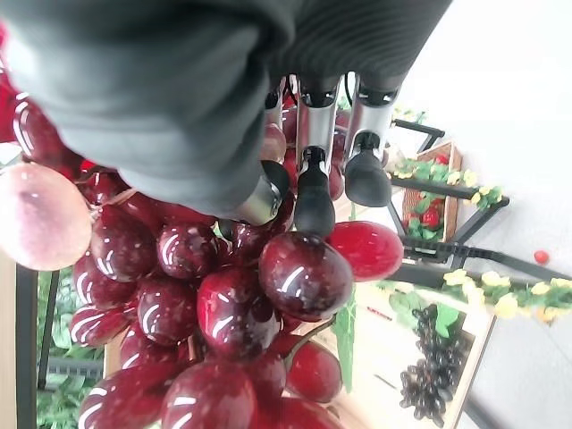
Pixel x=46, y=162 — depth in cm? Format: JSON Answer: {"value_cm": 10.5}
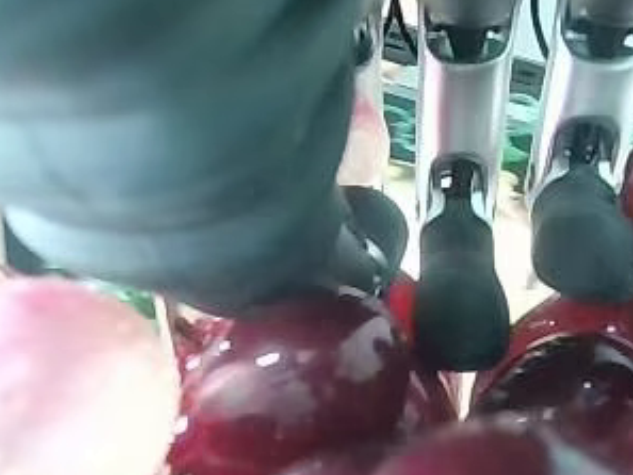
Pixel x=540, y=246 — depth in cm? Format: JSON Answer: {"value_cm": 11.4}
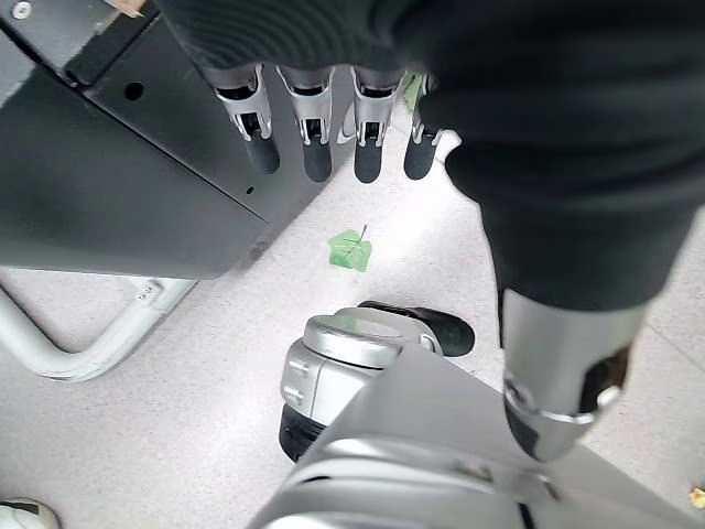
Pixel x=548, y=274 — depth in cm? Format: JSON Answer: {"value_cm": 6.2}
